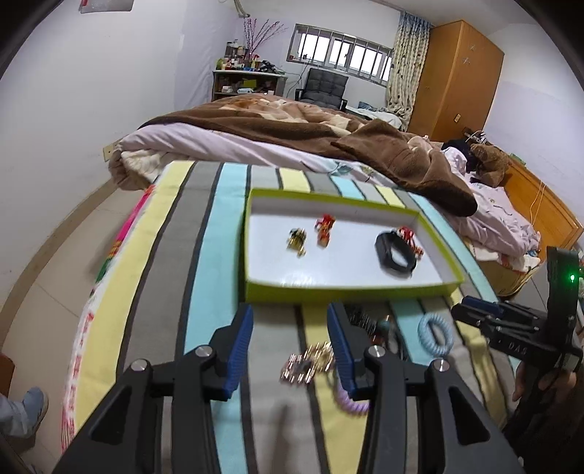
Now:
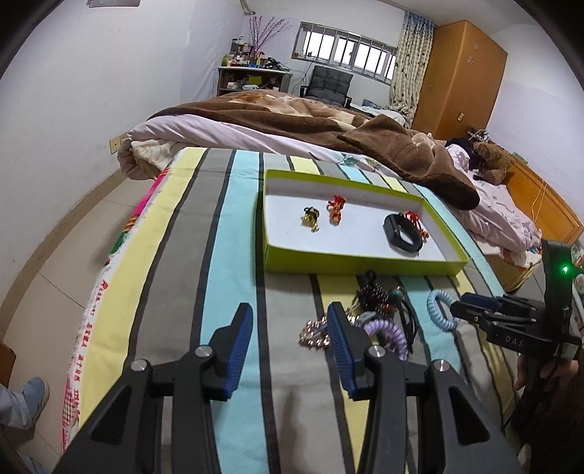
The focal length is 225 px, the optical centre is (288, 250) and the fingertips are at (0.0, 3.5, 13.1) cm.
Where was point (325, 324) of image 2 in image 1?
[308, 358]
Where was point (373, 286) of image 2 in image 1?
[359, 317]
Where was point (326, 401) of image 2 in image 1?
[307, 435]
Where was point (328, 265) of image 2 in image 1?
[313, 297]
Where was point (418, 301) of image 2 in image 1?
[409, 328]
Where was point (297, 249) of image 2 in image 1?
[278, 284]
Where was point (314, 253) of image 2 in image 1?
[296, 287]
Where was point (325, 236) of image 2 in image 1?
[312, 262]
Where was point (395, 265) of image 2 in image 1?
[385, 292]
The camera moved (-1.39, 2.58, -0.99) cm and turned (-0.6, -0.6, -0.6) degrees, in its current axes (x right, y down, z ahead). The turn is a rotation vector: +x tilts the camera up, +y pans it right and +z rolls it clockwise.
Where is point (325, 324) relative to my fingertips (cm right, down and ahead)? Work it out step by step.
Same point in image 1: (308, 358)
Lens distortion: too large to triangulate
Depth ≈ 17.9 cm
Right of the camera ≈ 3.0 cm
Down from the camera ≈ 6.1 cm
From the fingertips = (right, down, depth) - fingertips = (3.0, 6.1, 17.9) - (0.0, 3.5, 13.1) = (3.0, 2.6, 4.8) cm
Is that point where the fingertips would close? no
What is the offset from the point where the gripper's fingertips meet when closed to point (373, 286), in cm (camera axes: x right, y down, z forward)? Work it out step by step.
Same point in image 1: (359, 317)
Lens distortion: too large to triangulate
Depth ≈ 19.3 cm
Right of the camera ≈ 7.7 cm
Down from the camera ≈ 3.2 cm
From the fingertips = (right, down, depth) - fingertips = (7.7, 3.2, 19.3) - (0.0, 3.5, 13.1) = (7.7, -0.3, 6.2) cm
Is that point where the fingertips would close? no
